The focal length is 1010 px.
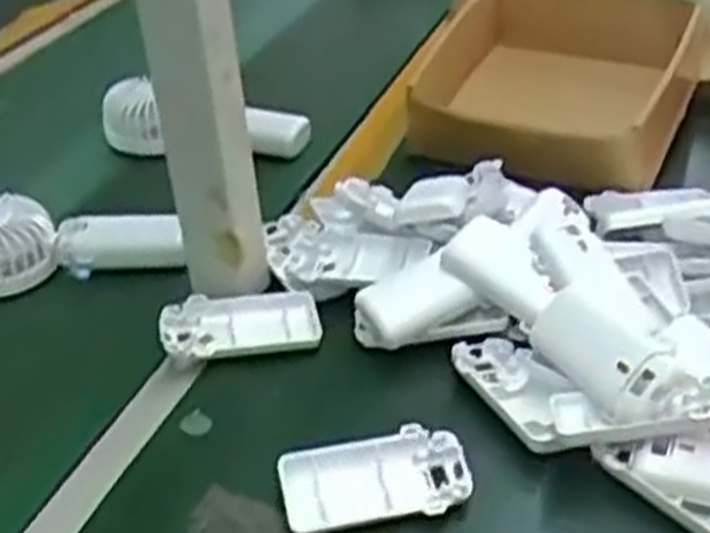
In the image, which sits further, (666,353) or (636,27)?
(636,27)

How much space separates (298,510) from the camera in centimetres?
49.5

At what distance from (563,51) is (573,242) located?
14.59 inches

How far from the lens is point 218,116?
22.69 inches

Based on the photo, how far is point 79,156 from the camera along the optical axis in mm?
886

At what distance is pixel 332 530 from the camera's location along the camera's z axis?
1.588ft

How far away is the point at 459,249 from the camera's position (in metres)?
0.603

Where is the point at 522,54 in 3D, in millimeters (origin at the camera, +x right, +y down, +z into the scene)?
(150, -189, 909)

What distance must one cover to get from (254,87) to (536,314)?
6.656ft

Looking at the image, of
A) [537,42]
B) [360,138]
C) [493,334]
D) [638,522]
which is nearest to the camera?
[638,522]

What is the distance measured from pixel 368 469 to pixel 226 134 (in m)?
0.209

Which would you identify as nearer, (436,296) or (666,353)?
(666,353)

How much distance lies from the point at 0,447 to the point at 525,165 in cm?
44.6

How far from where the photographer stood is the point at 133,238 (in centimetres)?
70.8

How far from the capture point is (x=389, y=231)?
0.657m

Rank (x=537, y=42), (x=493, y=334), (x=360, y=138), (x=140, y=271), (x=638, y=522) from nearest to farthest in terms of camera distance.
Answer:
(x=638, y=522) → (x=493, y=334) → (x=140, y=271) → (x=360, y=138) → (x=537, y=42)

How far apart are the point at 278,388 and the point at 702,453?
0.257m

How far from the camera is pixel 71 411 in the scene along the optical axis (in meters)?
0.738

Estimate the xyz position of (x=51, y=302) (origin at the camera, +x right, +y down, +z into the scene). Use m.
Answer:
(-0.214, 0.026, 0.722)

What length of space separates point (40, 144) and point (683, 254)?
1.804 ft

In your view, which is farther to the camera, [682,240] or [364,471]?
[682,240]

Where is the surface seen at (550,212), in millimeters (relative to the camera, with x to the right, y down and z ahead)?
(127, -35, 654)

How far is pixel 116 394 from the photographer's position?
740mm
